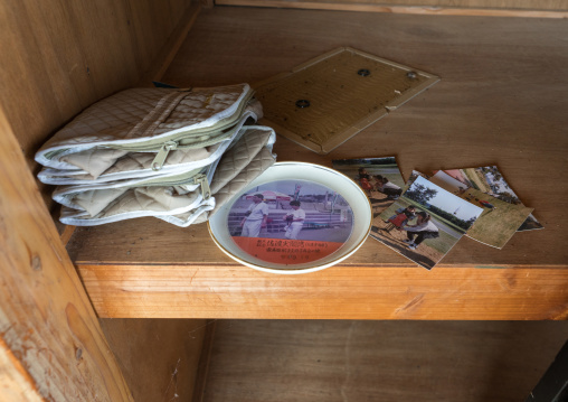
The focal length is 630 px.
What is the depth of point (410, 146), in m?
0.811
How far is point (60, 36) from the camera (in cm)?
67.7
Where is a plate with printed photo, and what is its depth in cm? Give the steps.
Location: (293, 220)
Endpoints: (210, 233), (370, 208)
Span in pixels = sqrt((370 - 210)^2 + (233 - 208)^2) = 162 px
Physical span: about 17.8 cm
Distance = focal length * physical span / span in pixels = 630 * 17.8 / 162 = 69.2 cm
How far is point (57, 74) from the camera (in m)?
0.670
